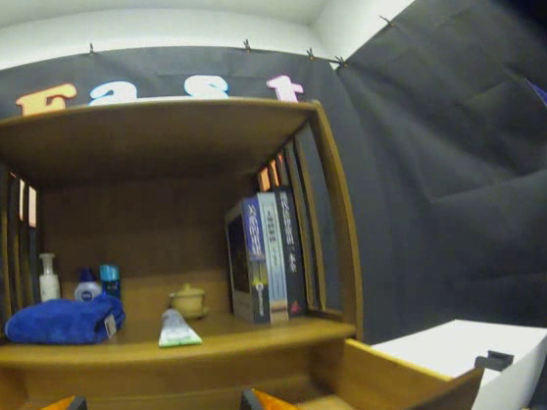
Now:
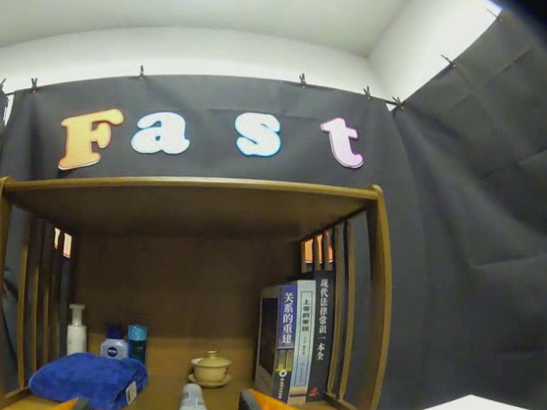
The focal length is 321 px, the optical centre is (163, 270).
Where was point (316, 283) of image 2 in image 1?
[275, 196]
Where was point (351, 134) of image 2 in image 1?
[297, 89]
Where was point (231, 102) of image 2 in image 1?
[179, 68]
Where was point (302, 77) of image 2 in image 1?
[246, 43]
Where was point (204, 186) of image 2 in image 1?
[157, 107]
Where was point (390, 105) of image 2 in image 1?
[334, 64]
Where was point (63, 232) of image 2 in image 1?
[27, 186]
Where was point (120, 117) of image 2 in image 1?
[73, 90]
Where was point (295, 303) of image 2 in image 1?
[258, 215]
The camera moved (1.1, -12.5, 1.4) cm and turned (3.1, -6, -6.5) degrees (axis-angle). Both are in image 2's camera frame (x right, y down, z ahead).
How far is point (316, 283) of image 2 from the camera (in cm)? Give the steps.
Same point in image 1: (275, 196)
Lens distortion: too large to triangulate
Depth ~ 52.8 cm
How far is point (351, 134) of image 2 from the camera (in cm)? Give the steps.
Same point in image 1: (297, 89)
Lens distortion: too large to triangulate
Depth ~ 117.7 cm
